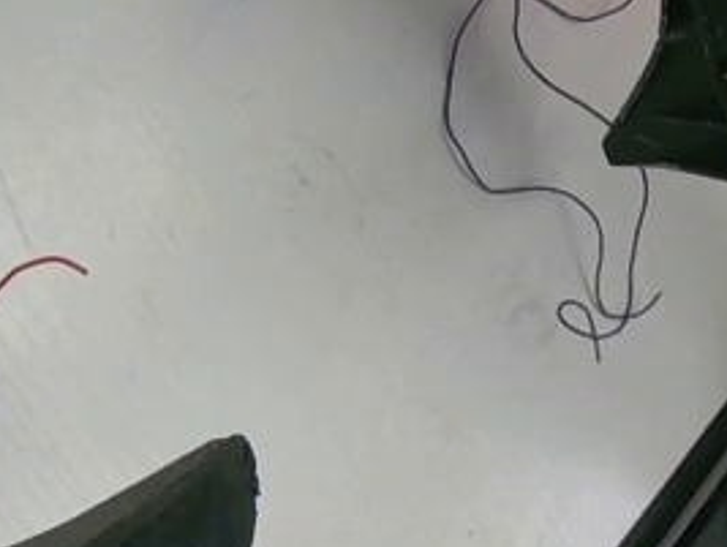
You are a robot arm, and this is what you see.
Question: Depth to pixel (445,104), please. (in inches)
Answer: 18.0 in

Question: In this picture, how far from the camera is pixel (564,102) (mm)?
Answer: 505 mm

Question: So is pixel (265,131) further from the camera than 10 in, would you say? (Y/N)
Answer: Y

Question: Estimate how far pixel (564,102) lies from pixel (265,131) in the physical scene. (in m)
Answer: 0.170 m

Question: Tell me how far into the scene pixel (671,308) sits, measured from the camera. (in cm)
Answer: 54.4 cm

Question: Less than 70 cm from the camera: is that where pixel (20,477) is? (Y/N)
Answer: Y

